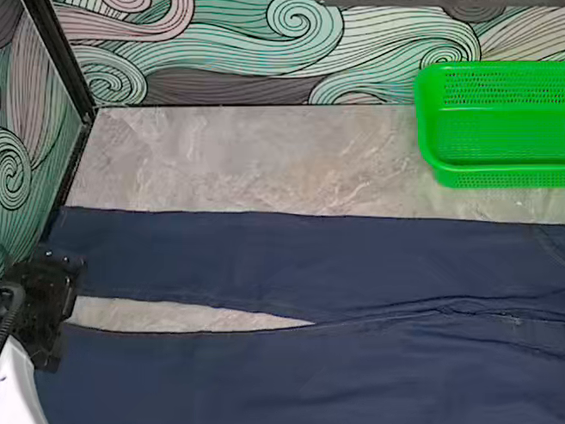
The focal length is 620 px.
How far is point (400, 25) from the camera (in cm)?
117.1
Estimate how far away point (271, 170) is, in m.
1.15
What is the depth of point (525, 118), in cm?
124.1
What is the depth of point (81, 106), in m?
1.26
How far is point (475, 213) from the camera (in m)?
1.09
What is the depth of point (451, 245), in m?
1.07
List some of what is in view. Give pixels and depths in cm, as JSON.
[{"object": "green plastic laundry basket", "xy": [480, 125], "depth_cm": 122.0}]
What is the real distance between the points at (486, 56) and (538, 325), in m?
0.53
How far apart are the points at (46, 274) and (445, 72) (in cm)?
80.3
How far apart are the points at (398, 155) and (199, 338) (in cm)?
48.6
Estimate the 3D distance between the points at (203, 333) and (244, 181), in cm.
30.0
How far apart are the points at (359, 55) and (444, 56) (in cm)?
16.5
